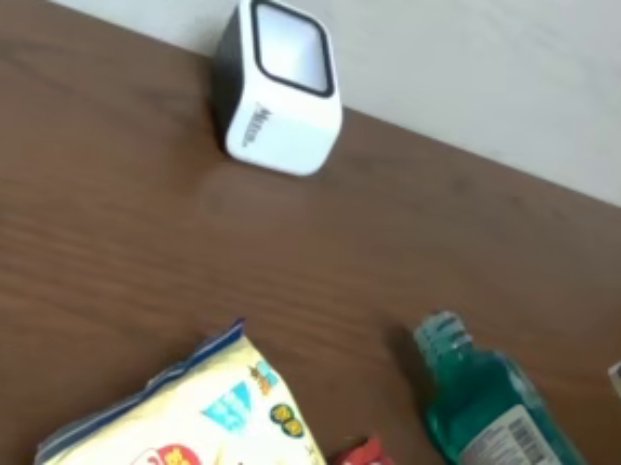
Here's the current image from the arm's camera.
Q1. Check whether the distance from the camera to the point at column 494, row 455 is below 200mm. (Y/N)
A1. N.

Q2. Check whether the distance from the camera to the point at column 600, row 57 is below 360mm. (Y/N)
A2. N.

Q3. Check whether the distance from the camera to the point at column 180, row 399 is below 200mm. (Y/N)
A3. N.

Q4. Check whether the distance from the camera to the point at column 405, row 442 is below 200mm. (Y/N)
A4. N.

Q5. Check whether the distance from the camera to the point at column 364, row 310 is below 200mm. (Y/N)
A5. N.

Q6. Check whether the distance from the camera to the point at column 572, row 264 is below 500mm. (Y/N)
A6. N.

Q7. i need the depth for the point at column 490, row 187
No need to be exact. Tell me briefly.
A7. Around 762mm.

